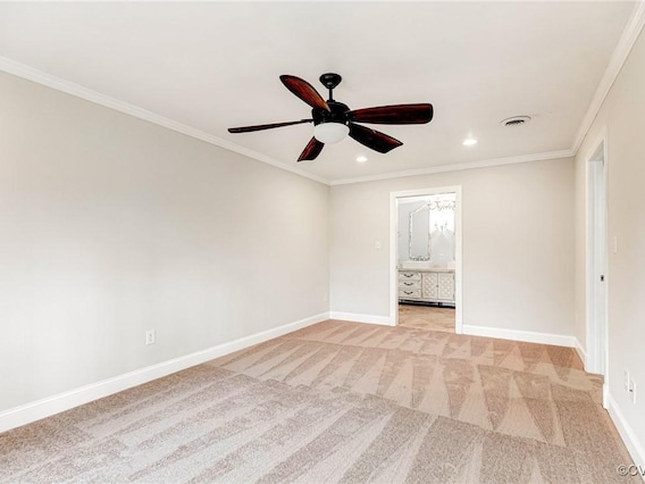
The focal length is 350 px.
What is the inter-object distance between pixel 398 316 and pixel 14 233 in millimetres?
4782

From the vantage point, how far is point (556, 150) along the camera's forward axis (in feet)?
13.7

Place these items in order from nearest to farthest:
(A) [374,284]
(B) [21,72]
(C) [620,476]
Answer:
(C) [620,476]
(B) [21,72]
(A) [374,284]

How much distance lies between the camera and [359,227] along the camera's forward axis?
5621 millimetres

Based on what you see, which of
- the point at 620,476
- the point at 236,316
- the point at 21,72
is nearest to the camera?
the point at 620,476

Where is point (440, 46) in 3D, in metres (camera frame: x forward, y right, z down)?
(2.07, 0.70, -1.17)

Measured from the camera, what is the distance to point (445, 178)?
4.95 metres

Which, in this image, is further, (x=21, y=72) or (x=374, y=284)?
(x=374, y=284)

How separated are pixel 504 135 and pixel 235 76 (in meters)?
2.79

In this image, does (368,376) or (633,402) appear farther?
(368,376)

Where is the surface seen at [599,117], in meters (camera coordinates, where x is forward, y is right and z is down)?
(2.80, 2.23, -1.00)

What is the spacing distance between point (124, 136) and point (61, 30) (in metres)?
1.07

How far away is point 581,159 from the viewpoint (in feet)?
11.9

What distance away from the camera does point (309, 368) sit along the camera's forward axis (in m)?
3.42

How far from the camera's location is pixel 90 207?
273cm

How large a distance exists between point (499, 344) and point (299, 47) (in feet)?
13.1

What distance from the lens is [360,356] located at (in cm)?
382

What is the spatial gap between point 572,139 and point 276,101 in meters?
3.20

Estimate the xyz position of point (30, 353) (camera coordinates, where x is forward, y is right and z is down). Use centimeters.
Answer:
(239, -200, 76)

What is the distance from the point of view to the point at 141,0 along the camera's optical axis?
1717mm

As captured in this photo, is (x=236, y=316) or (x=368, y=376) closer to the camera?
(x=368, y=376)

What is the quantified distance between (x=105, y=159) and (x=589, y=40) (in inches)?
136

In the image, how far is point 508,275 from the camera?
14.9ft
